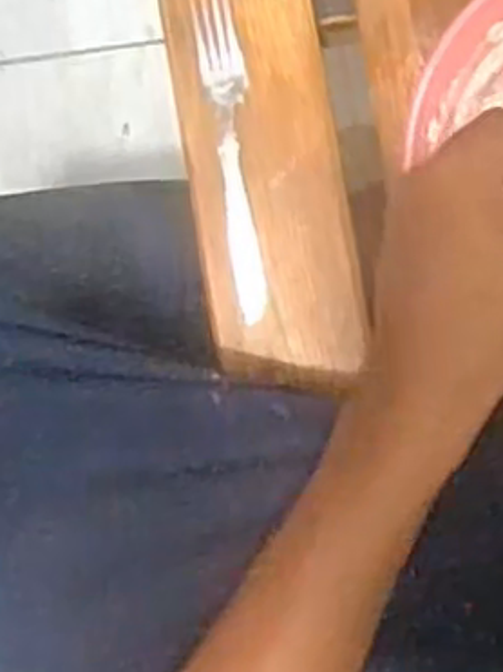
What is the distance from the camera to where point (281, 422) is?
1.750 feet

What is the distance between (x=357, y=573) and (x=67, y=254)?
0.30 metres

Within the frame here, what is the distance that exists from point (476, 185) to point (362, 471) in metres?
0.11

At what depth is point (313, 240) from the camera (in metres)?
0.60

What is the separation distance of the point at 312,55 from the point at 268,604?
0.986ft

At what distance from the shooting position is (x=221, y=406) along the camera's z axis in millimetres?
538

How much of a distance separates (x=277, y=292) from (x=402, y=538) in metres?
0.20

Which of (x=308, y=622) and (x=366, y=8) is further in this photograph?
(x=366, y=8)

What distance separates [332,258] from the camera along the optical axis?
601 mm

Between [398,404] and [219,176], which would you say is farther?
[219,176]

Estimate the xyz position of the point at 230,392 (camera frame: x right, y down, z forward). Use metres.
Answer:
(-0.009, 0.026, 0.540)

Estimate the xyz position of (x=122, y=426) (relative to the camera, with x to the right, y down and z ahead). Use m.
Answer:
(-0.059, 0.041, 0.537)

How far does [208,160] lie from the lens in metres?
0.60

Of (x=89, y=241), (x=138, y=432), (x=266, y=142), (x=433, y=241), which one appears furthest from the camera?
(x=89, y=241)

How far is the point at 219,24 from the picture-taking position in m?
0.59

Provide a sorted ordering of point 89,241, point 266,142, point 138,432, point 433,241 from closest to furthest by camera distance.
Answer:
point 433,241, point 138,432, point 266,142, point 89,241

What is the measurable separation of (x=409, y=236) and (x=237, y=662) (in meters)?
0.17

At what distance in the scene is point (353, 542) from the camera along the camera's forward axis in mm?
416

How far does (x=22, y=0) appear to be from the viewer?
1123mm

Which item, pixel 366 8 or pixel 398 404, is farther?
pixel 366 8

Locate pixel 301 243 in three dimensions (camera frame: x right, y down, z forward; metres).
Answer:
(0.027, -0.049, 0.597)

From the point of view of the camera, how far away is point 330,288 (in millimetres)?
601

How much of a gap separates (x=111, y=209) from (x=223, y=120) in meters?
0.15
